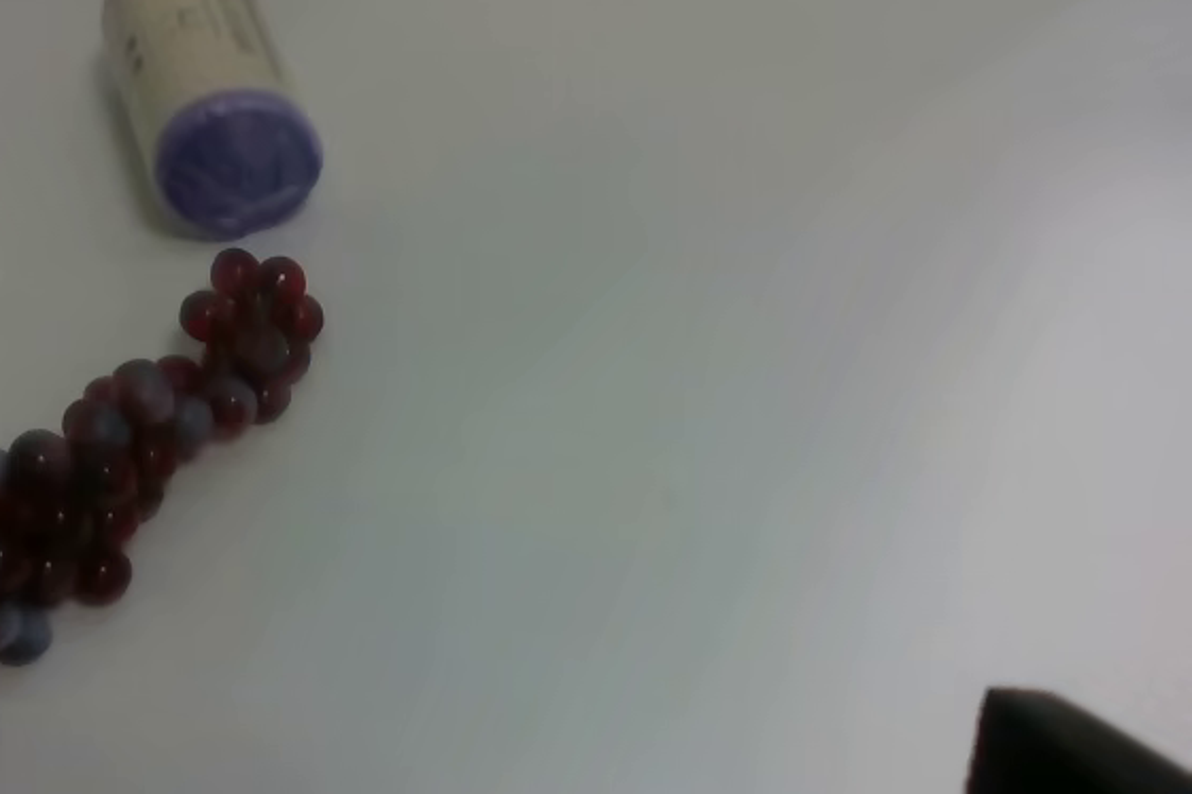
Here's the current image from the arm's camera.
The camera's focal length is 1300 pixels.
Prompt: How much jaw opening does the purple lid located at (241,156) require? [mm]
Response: 62 mm

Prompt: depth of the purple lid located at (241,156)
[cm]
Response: 50.0 cm

